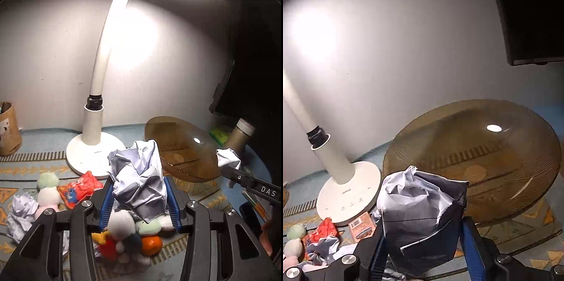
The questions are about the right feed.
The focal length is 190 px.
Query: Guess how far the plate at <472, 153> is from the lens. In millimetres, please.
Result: Approximately 343 millimetres.
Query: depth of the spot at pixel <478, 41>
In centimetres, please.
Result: I'd estimate 32.7 centimetres.
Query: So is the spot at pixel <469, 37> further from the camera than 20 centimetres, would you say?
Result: yes
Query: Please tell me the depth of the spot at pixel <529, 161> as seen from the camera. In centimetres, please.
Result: 26.6 centimetres, roughly.
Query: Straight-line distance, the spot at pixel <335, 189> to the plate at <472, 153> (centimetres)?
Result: I'd say 28.3 centimetres.
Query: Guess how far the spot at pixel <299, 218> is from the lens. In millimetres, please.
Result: Its depth is about 356 millimetres.
